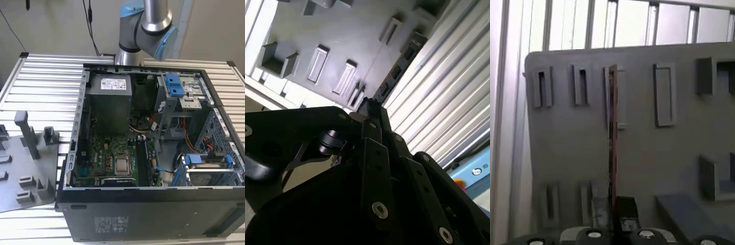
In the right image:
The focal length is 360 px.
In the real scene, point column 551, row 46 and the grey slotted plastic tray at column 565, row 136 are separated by 85 mm, point to point.
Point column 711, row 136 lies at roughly 357 mm from the camera.
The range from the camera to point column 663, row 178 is 354 mm.
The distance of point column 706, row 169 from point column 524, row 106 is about 180 mm.
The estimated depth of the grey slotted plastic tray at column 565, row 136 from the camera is 336 mm.
